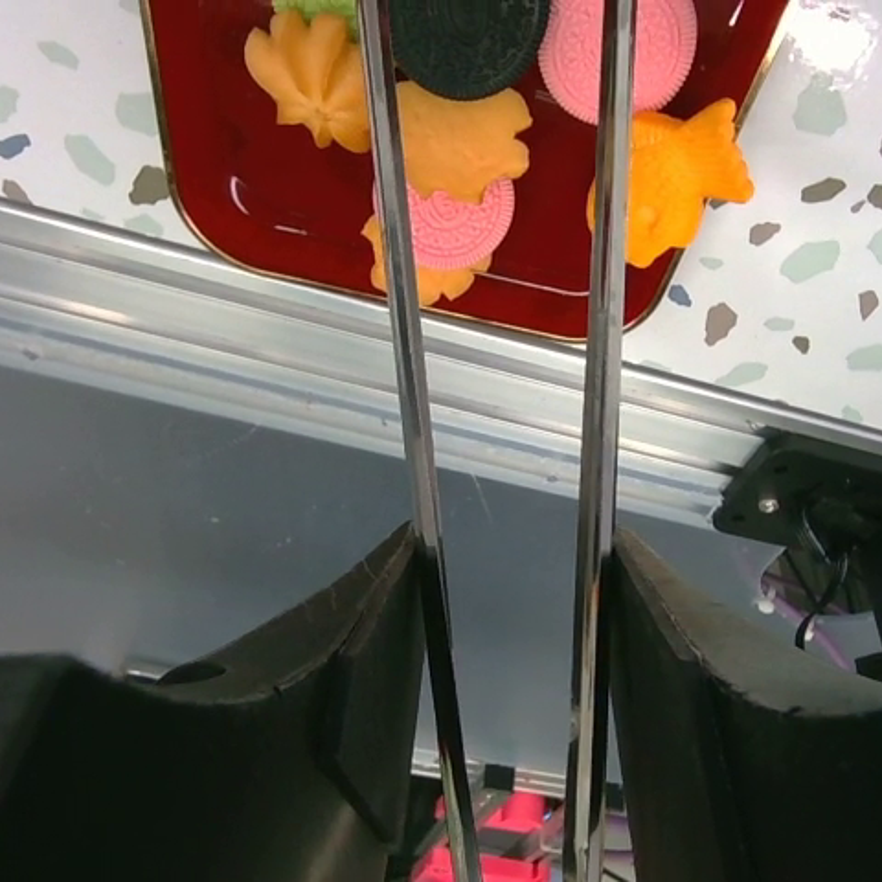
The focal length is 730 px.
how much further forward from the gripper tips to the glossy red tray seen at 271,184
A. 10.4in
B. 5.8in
B
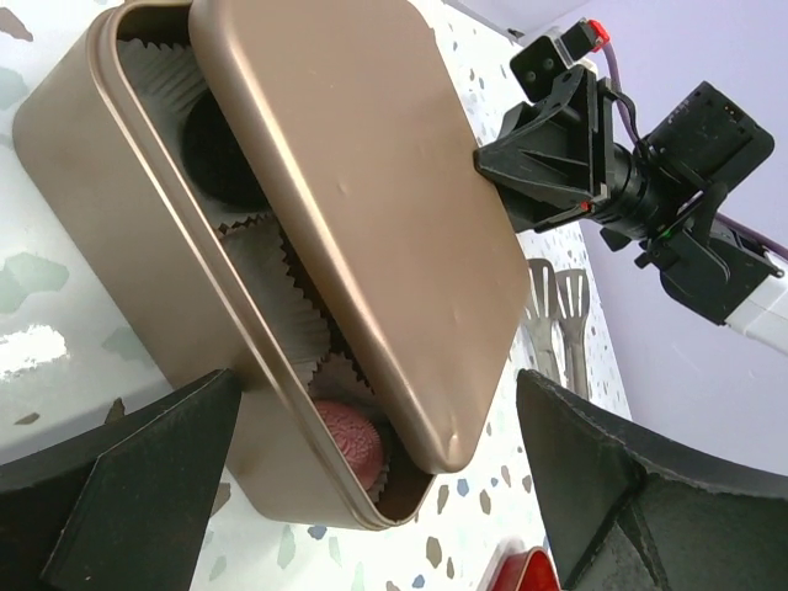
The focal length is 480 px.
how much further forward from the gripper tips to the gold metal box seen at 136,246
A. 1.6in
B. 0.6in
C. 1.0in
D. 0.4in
C
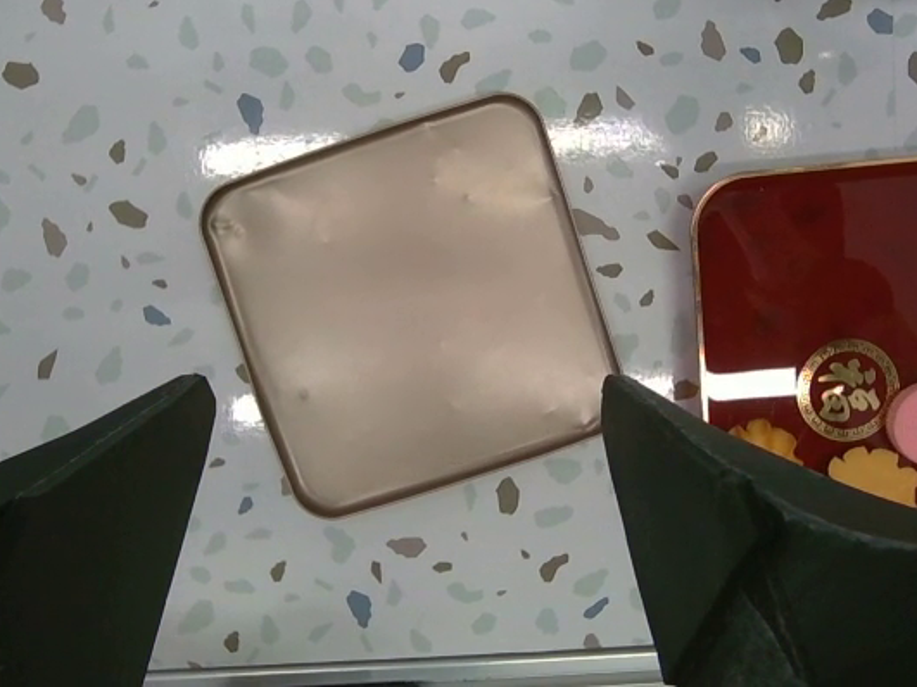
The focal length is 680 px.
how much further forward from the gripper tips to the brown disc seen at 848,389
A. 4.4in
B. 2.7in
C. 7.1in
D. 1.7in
A
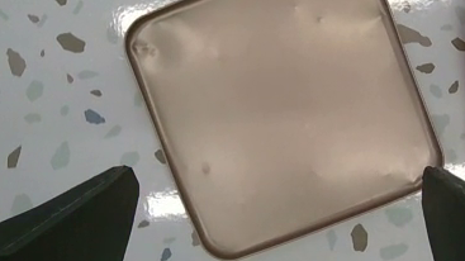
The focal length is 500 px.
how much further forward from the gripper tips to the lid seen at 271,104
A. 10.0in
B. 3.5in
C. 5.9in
C
